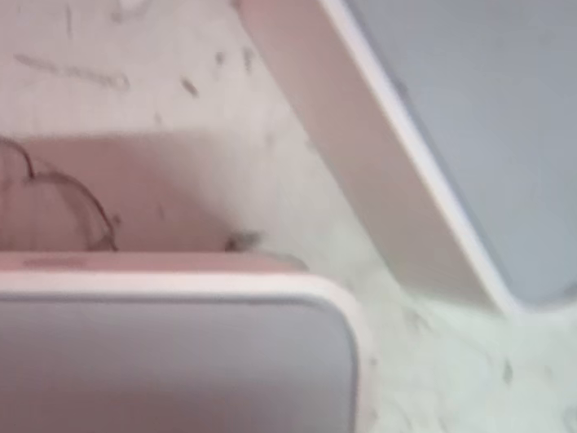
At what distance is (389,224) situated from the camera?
101 mm

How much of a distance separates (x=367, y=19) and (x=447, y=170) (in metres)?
0.02

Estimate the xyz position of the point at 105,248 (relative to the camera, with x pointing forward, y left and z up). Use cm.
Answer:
(9.1, 3.1, -0.5)

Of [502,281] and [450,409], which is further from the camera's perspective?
[450,409]

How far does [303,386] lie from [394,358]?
0.153 ft

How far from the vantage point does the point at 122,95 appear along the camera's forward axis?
9.3 cm

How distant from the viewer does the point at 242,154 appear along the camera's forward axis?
0.330 ft

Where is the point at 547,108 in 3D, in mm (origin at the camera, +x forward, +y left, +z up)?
(94, -32, 13)

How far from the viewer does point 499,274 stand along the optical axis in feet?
0.30

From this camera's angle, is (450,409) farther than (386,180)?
Yes

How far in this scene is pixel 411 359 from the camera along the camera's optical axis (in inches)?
4.46

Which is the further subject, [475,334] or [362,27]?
[475,334]

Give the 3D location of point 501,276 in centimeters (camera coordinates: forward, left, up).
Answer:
(9.2, -2.8, -0.9)

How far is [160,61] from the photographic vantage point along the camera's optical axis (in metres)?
0.10

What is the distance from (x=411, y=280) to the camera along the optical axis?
0.11 m

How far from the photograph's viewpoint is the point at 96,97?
0.09 metres

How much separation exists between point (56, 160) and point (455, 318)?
78mm

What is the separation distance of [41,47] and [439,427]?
0.10 meters

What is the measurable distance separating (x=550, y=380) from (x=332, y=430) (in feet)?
0.22

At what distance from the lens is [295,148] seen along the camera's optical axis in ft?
0.34
